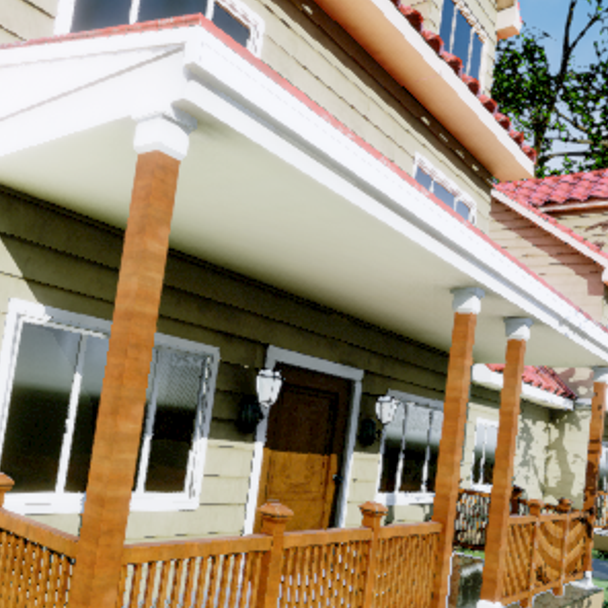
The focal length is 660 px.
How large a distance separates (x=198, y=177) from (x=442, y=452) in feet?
9.72

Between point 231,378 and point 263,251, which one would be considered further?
point 231,378

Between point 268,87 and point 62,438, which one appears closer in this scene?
point 268,87

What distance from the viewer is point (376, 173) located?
3811mm

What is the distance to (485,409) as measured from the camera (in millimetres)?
12914

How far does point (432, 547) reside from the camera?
16.4 feet

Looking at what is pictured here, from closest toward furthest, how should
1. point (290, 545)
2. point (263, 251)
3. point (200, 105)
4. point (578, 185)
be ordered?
point (200, 105), point (290, 545), point (263, 251), point (578, 185)

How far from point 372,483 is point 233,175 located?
207 inches

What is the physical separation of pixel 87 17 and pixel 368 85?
3735 millimetres

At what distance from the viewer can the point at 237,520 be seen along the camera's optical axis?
5819mm

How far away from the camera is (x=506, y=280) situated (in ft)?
18.1

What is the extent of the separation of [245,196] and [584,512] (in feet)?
22.0

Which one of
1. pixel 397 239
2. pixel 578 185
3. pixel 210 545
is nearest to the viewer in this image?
pixel 210 545

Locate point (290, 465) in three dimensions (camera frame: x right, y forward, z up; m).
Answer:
(-0.16, 6.61, -1.66)

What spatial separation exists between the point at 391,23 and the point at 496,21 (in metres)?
4.22

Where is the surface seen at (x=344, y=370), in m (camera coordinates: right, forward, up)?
(0.41, 7.23, -0.75)

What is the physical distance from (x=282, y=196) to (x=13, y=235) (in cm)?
179

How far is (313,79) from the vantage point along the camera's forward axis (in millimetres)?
6834

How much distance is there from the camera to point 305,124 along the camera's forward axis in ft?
10.7

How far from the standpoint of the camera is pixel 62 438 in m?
4.44

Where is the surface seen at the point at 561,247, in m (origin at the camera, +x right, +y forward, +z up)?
(6.21, 17.00, 1.30)

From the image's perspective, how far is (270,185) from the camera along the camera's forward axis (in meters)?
3.60

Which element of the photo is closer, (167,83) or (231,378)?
(167,83)
